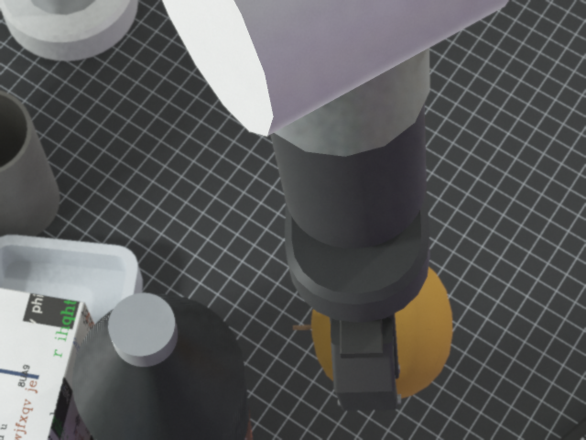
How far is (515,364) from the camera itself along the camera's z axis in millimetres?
853

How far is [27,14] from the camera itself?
3.056 ft

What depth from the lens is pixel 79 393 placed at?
596mm

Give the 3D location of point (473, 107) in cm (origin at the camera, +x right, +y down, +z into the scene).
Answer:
(14.3, -8.9, 93.9)

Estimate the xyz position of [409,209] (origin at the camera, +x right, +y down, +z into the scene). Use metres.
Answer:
(0.047, -0.004, 0.475)

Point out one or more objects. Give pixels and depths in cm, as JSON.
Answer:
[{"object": "bottle", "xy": [161, 373], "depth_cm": 55.4}]

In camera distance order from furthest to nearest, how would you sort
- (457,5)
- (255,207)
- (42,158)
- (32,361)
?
(255,207), (42,158), (32,361), (457,5)

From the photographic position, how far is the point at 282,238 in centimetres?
89.2

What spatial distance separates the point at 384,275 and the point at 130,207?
45.3cm

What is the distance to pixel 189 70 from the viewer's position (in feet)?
3.123

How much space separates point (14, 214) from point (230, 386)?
31.7cm

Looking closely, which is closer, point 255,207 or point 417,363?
point 417,363

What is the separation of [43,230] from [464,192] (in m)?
0.320

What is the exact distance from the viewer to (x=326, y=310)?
491 millimetres

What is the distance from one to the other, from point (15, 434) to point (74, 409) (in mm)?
55

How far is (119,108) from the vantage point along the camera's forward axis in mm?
937

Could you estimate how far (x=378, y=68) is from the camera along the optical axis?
36.4 cm

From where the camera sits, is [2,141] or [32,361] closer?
[32,361]
